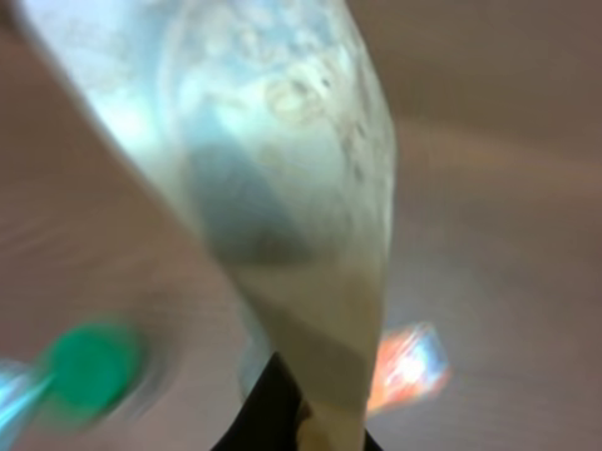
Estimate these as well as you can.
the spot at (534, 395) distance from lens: 34.2 centimeters
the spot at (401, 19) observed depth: 42.8 centimeters
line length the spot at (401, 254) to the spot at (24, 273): 38.1 centimeters
